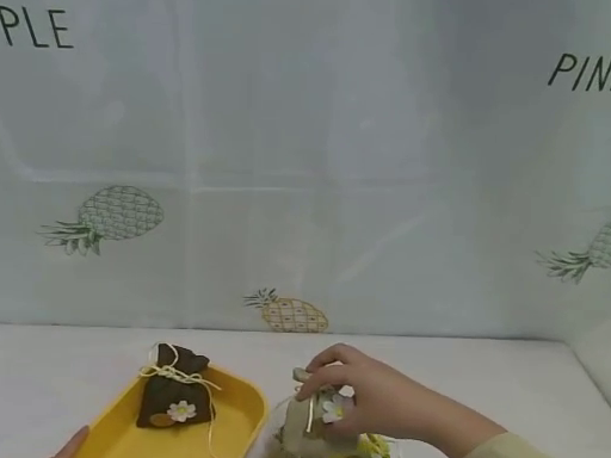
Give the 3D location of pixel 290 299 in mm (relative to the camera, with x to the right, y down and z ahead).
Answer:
(-21, 110, 751)

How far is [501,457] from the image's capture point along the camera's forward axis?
39.4cm

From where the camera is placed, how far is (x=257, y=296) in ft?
2.416

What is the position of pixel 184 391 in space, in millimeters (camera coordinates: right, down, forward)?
(-140, 209, 605)

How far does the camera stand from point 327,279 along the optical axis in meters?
0.734

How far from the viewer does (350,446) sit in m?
0.511

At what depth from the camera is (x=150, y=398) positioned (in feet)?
2.011

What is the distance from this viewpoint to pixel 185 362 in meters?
0.612

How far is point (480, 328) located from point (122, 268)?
529mm

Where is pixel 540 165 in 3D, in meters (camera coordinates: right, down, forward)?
(0.257, -0.076, 0.631)

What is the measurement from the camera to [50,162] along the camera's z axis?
0.551m

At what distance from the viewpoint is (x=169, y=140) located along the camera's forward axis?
0.543 metres

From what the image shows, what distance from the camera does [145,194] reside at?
588 millimetres
